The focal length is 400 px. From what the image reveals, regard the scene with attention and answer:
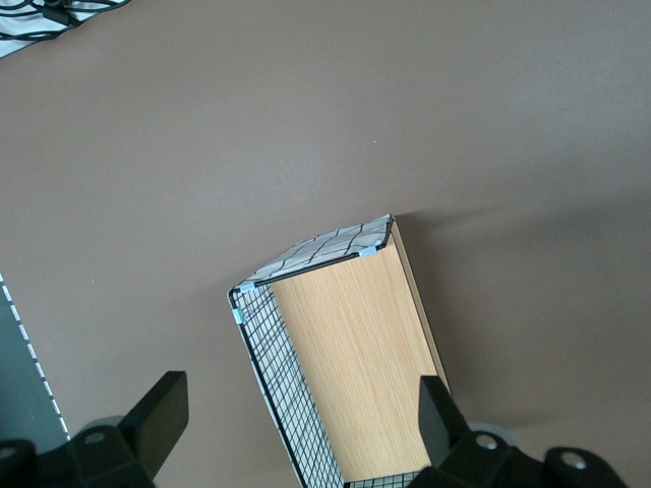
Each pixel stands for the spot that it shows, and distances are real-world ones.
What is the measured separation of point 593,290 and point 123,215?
0.72 meters

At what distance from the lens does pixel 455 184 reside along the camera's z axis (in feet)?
1.81

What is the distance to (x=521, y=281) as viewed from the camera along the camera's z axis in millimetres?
557

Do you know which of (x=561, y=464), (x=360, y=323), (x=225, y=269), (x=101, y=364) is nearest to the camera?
(x=561, y=464)

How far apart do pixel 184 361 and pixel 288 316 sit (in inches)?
10.83

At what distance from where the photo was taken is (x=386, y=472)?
20.28 inches

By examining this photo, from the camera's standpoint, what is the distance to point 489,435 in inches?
3.85

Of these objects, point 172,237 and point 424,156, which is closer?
point 424,156

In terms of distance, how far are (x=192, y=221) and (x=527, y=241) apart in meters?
0.50

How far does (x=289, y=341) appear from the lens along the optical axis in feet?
1.67

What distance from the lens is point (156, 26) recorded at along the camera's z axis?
59.2 cm

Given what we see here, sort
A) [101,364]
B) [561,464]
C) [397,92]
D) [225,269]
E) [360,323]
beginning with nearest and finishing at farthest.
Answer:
[561,464], [360,323], [397,92], [225,269], [101,364]

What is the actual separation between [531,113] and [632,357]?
1.210 ft

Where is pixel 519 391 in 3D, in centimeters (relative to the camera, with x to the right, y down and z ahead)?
(28.5, 21.3, 58.5)

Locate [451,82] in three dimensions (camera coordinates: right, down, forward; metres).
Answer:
(0.166, -0.226, 0.532)

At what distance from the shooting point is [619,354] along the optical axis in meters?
0.55

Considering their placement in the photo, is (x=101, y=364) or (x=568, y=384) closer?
(x=568, y=384)

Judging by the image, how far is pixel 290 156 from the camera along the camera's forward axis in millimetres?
585

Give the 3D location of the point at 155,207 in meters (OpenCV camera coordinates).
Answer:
(-0.280, -0.067, 0.635)

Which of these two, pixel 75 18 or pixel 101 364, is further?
pixel 101 364

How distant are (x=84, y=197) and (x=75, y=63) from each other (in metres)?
0.21

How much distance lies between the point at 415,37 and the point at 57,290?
71.0 cm

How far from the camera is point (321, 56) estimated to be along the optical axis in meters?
0.56
